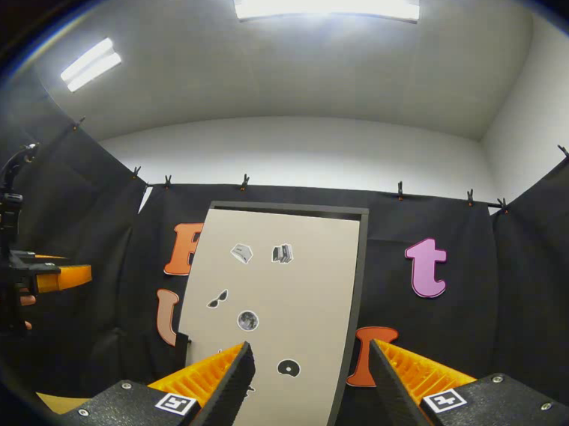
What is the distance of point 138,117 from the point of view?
8.939ft

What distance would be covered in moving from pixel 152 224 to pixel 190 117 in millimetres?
2032

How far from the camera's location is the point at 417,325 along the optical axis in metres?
0.843

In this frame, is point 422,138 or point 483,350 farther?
point 422,138

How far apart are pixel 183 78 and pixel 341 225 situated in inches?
108.04

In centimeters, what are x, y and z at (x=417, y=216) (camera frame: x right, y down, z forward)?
(70.3, 1.0, 113.2)

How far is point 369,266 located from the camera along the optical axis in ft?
3.481

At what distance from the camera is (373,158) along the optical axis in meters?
2.277

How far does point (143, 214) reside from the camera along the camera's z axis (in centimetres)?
158.9

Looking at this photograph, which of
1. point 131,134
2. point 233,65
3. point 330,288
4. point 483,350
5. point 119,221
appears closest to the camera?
point 330,288

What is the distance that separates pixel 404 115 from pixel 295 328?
2.722 metres

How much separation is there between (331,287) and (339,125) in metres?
2.575

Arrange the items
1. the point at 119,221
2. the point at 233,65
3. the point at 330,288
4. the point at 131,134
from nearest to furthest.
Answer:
the point at 330,288, the point at 119,221, the point at 233,65, the point at 131,134

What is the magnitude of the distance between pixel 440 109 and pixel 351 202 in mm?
1930

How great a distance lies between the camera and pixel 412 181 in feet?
6.759

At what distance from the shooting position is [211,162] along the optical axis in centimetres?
250.0

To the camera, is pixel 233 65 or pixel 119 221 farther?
pixel 233 65

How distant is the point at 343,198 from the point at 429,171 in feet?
4.602

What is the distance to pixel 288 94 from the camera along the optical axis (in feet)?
7.817

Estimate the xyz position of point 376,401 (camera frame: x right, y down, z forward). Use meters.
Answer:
(0.387, 0.952, 0.694)

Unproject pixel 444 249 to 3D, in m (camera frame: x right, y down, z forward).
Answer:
(0.797, 0.194, 0.993)

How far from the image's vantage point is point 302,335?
0.438 meters

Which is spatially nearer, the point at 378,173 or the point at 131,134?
the point at 378,173
